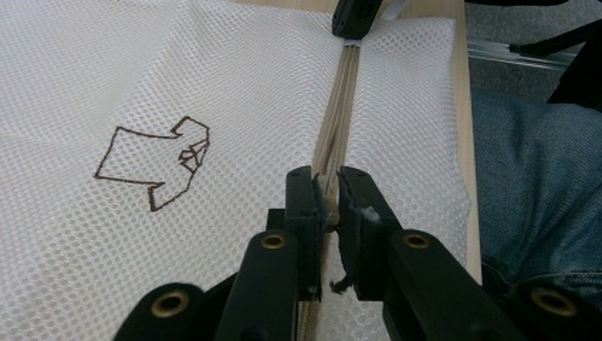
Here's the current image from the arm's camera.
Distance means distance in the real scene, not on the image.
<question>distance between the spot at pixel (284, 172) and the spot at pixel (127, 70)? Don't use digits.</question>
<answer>Five inches</answer>
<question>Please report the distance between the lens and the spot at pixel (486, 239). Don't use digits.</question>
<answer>Ten inches</answer>
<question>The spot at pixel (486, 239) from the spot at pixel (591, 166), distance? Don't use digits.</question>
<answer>Four inches</answer>
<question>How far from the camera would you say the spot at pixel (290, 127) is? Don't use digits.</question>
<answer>Eight inches</answer>
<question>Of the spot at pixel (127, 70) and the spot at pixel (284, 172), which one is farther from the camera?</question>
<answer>The spot at pixel (127, 70)</answer>
